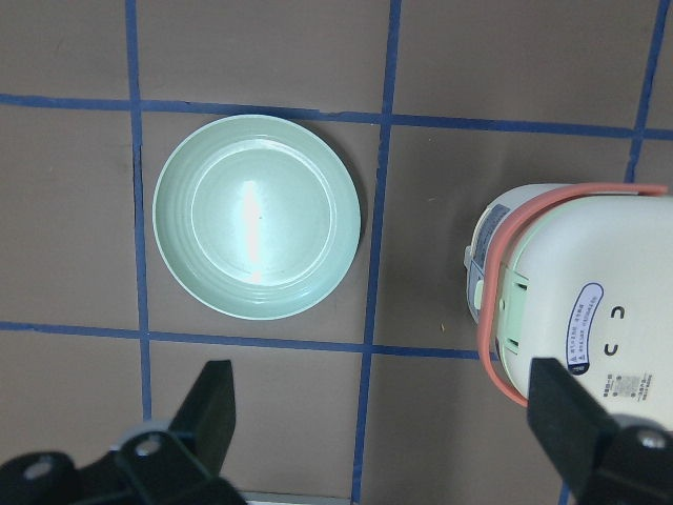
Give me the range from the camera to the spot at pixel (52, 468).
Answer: 3.9in
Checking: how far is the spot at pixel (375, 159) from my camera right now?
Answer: 19.0in
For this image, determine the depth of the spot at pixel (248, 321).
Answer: 20.3in
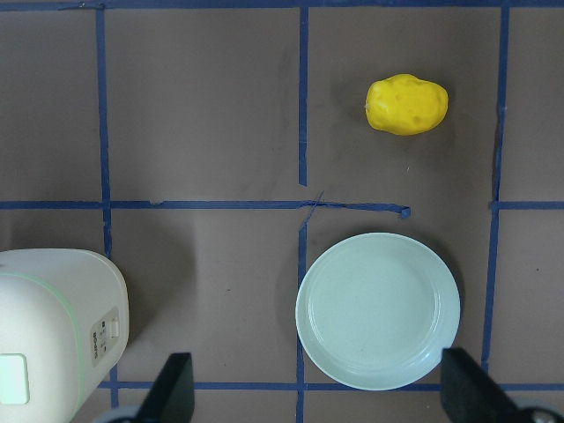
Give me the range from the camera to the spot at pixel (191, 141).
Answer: 19.7in
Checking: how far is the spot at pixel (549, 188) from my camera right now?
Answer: 19.7in
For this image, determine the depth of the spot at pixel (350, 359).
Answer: 20.5in
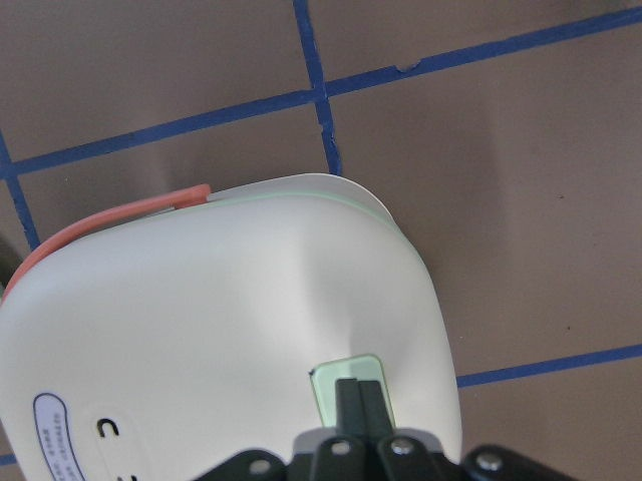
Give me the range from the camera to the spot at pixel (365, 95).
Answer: 12.6in
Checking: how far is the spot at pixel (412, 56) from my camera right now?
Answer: 12.3in
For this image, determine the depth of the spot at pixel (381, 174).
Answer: 13.1in
